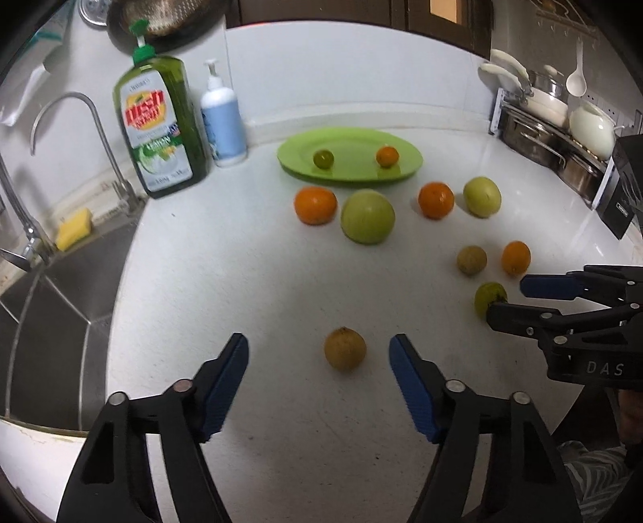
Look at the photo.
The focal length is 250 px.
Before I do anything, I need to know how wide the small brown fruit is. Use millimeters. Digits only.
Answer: 27
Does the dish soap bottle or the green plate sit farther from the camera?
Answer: green plate
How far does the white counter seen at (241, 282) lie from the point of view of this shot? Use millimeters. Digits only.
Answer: 203
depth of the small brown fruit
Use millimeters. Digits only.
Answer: 138
